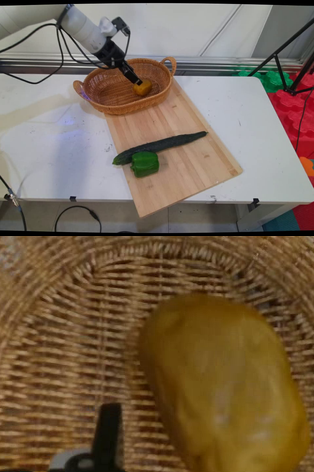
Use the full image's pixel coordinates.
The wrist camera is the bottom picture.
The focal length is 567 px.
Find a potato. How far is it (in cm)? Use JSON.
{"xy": [225, 391], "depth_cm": 22.9}
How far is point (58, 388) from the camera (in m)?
0.28
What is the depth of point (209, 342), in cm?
23.8
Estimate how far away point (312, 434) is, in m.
0.28
